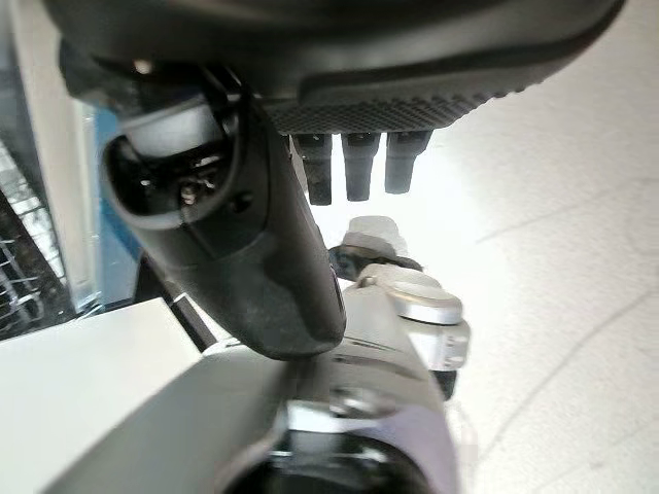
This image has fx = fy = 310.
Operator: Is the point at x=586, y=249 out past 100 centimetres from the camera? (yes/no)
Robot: No.
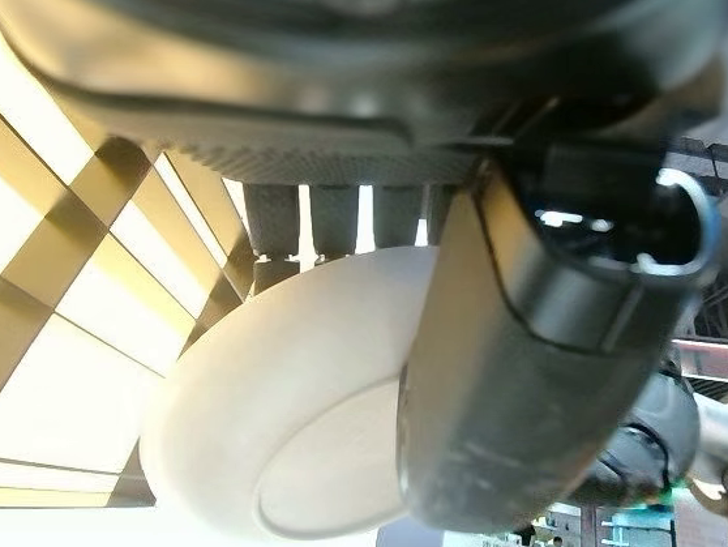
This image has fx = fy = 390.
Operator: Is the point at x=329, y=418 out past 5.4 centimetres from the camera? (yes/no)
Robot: Yes.
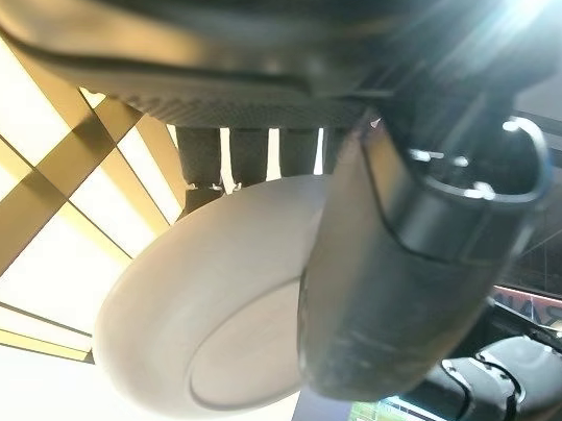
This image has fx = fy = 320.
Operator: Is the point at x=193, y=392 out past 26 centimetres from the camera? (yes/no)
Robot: No.
